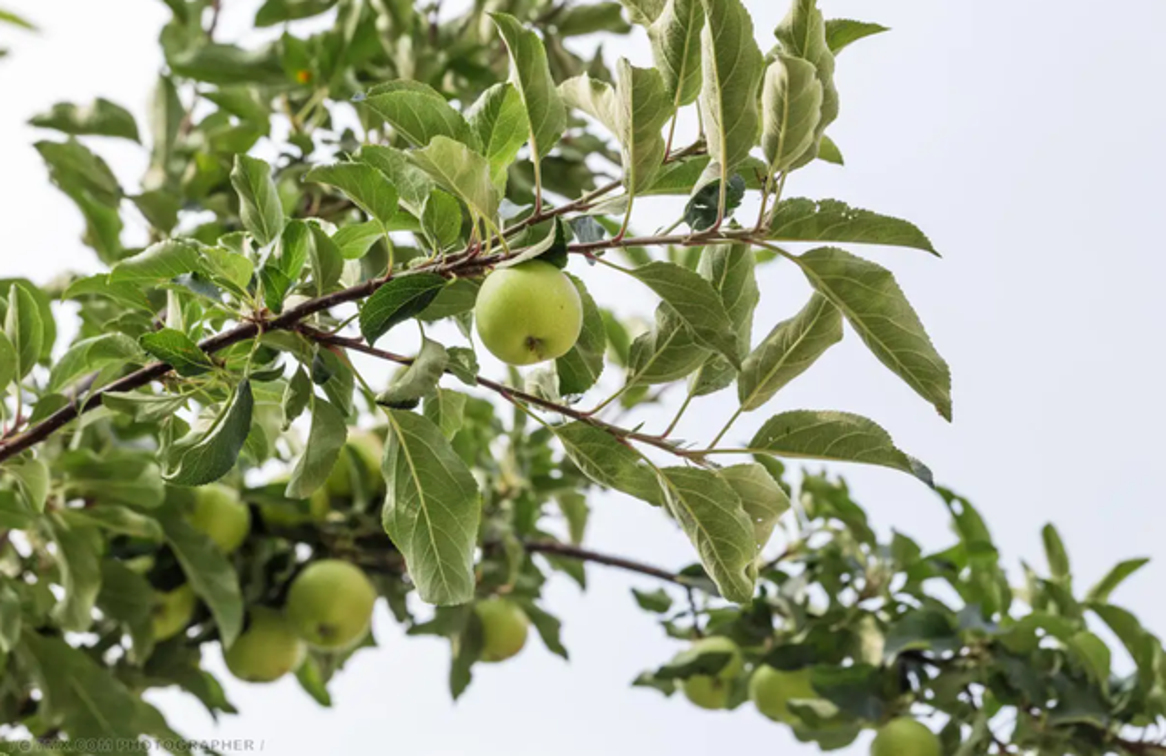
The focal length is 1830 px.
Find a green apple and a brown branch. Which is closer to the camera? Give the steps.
Green apple: pixel (529, 314), depth ≈ 77.4 cm
Brown branch: pixel (500, 390), depth ≈ 85.6 cm
Depths: 77.4 < 85.6
Closer: green apple
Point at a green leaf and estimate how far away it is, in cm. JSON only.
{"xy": [430, 509], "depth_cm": 86.4}
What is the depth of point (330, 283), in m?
0.852
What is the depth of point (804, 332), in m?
0.883
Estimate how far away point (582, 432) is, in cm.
86.4
